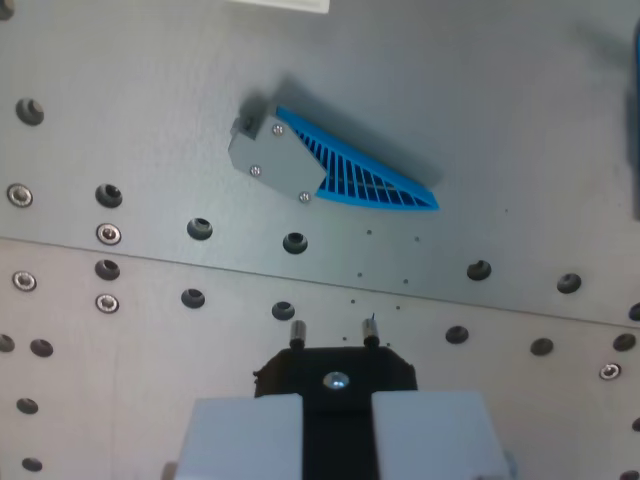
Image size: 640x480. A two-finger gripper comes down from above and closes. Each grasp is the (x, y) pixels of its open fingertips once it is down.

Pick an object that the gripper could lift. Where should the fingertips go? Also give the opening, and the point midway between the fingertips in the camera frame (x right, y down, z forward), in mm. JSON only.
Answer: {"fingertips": [[324, 98], [325, 209]], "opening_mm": 77, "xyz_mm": [2, -64, 402]}

